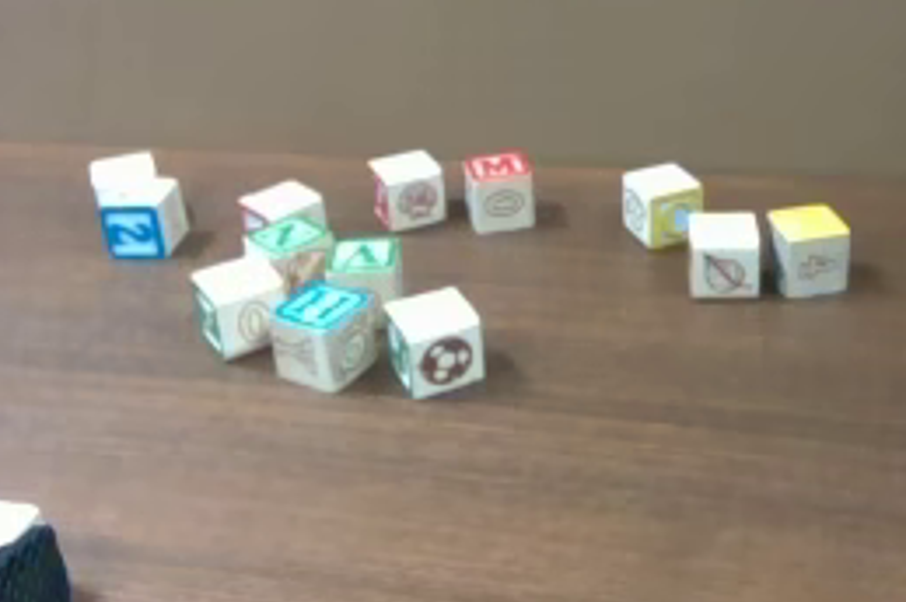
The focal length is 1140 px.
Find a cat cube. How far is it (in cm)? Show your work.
Pixel: (809, 225)
Edges: (806, 209), (818, 295)
Size in pixels = √((818 - 806)² + (295 - 209)²) = 87 px
Real size ≈ 3.9 cm
Depth = focal length · real size / size in pixels = 1140 · 3.9 / 87 = 51.1 cm
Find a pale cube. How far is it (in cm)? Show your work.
Pixel: (243, 292)
Edges: (202, 319), (289, 293)
Size in pixels = √((289 - 202)² + (319 - 293)²) = 91 px
Real size ≈ 3.6 cm
Depth = focal length · real size / size in pixels = 1140 · 3.6 / 91 = 45.1 cm
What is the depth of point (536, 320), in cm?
49.9
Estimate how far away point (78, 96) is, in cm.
68.6
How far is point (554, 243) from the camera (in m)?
0.564
